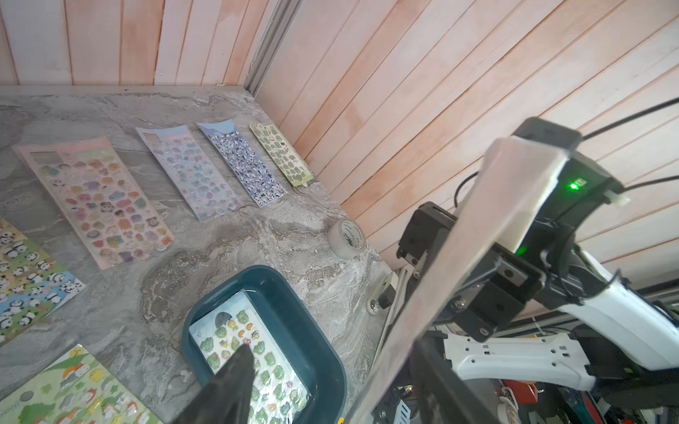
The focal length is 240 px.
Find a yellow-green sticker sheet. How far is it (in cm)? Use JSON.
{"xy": [281, 152], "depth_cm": 64.7}
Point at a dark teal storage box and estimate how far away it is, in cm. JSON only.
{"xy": [302, 342], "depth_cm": 40.6}
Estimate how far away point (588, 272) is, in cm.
24.1
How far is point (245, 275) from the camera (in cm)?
36.2
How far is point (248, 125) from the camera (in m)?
0.623
